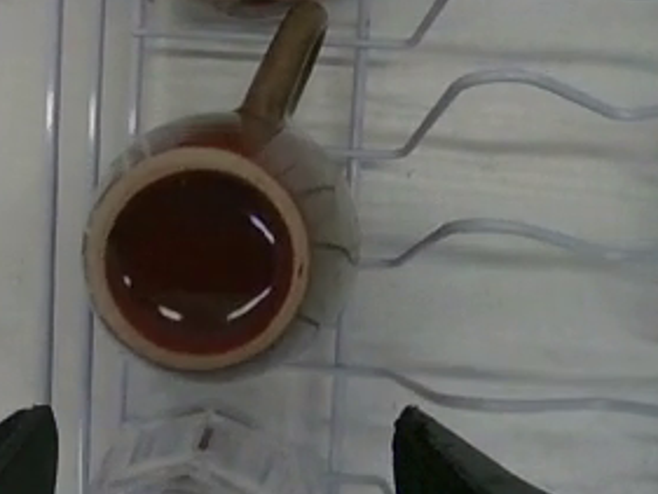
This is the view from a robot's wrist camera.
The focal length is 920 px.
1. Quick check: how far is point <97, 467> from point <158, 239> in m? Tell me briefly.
About 0.14 metres, straight-line.
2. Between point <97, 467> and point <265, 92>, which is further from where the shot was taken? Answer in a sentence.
Point <97, 467> is the farther one.
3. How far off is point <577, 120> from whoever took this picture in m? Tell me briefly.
Approximately 0.28 metres.
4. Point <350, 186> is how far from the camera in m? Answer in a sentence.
Point <350, 186> sits about 0.28 metres away.
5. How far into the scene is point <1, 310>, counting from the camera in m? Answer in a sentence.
I'd say 0.27 metres.
